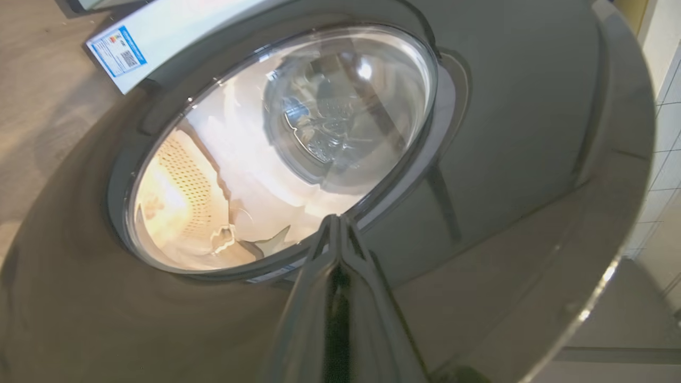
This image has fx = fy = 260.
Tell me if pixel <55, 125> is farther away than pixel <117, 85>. no
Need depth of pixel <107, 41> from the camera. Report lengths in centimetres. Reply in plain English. Its depth is about 46.1 cm.
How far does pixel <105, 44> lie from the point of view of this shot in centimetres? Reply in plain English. 46.7 cm.
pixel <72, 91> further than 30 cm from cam yes
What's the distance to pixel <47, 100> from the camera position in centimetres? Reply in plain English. Estimated at 43.9 cm.
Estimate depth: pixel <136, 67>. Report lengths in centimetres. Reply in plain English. I'd say 48.4 cm.
